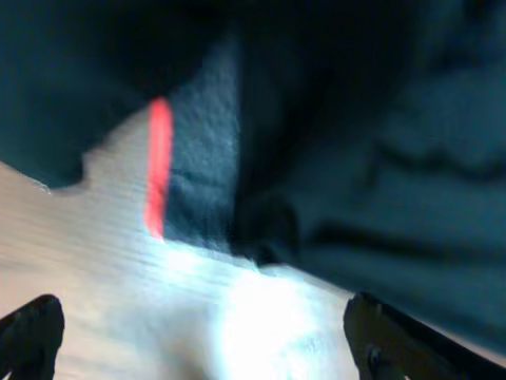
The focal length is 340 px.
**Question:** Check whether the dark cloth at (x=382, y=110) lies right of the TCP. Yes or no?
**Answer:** yes

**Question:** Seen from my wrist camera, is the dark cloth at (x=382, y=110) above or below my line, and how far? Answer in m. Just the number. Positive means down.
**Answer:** -0.035

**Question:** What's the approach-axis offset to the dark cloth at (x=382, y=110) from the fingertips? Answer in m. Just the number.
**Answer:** 0.092

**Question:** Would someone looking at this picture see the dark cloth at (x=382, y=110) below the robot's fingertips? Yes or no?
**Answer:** no

